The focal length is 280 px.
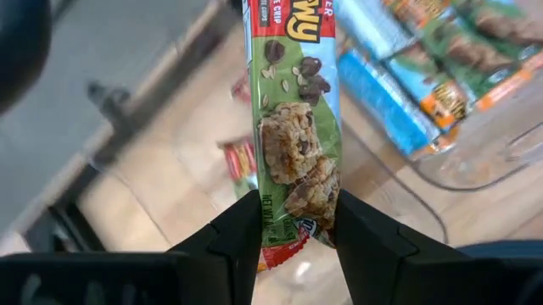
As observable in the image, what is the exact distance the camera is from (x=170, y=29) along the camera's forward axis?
30.7 centimetres

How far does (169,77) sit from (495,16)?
311 millimetres

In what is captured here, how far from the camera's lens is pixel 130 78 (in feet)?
1.038

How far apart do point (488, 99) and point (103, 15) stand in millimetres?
432

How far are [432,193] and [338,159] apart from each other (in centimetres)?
20.4

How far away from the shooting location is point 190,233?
1.048ft

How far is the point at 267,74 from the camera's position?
9.3cm

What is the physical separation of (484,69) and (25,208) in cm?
55.2

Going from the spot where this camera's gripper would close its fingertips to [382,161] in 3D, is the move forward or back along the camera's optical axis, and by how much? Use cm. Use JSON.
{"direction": "forward", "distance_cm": 15.4}

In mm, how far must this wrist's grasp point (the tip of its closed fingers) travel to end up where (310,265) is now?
197

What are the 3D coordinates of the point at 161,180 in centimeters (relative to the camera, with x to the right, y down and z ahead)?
(-13.4, 3.0, 32.9)

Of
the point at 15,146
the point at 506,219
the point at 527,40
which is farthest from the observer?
the point at 15,146

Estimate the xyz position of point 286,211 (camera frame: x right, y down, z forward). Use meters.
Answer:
(0.004, 0.019, 0.092)

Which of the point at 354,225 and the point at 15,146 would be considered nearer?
the point at 354,225

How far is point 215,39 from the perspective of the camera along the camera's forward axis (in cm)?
30.2

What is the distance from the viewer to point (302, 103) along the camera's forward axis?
94mm

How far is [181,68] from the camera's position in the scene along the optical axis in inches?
12.15

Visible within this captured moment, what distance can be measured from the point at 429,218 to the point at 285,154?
0.222m

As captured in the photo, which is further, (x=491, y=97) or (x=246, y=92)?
(x=246, y=92)

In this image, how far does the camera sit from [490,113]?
239mm

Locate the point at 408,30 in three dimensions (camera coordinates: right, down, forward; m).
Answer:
(0.118, -0.109, 0.238)

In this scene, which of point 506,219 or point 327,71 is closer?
point 327,71

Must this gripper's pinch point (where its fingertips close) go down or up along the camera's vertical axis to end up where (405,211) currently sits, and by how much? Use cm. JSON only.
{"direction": "down", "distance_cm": 3.4}

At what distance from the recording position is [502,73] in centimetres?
21.4

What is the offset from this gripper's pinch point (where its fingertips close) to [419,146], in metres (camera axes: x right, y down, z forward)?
(0.120, -0.027, 0.133)

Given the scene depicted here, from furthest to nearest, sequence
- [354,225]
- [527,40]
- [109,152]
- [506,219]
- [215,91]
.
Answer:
1. [109,152]
2. [215,91]
3. [506,219]
4. [527,40]
5. [354,225]

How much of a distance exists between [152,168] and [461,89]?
0.329 meters
